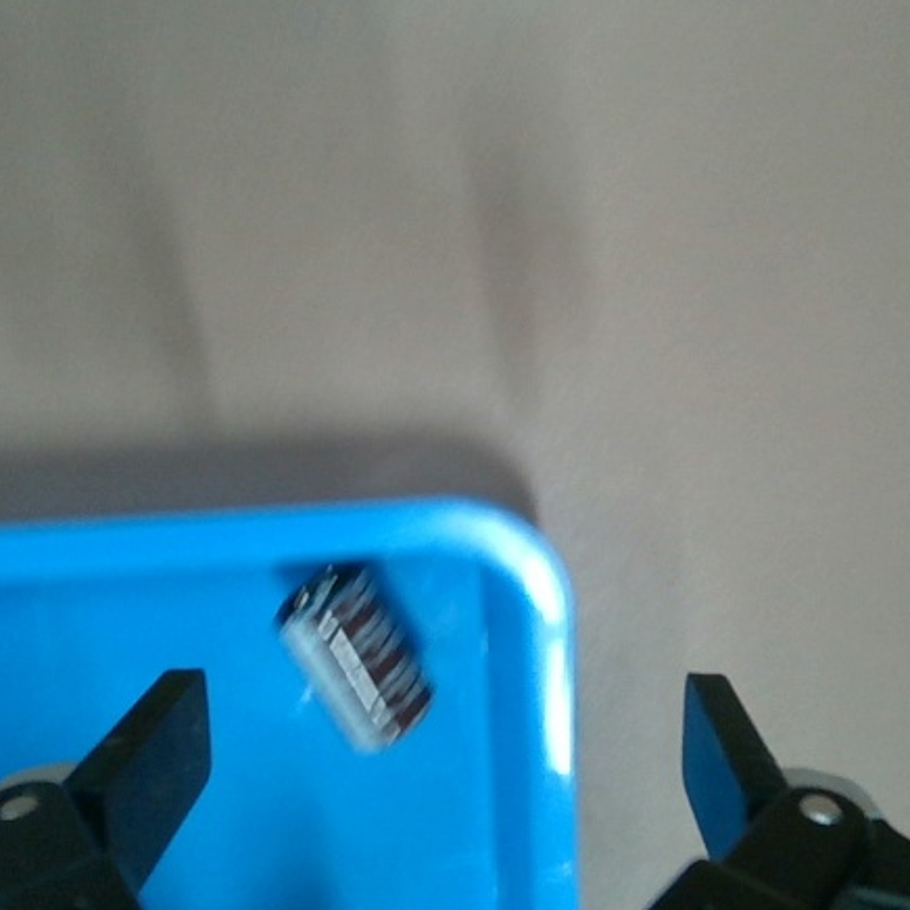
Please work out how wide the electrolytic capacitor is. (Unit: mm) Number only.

30

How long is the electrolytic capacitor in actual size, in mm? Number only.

57

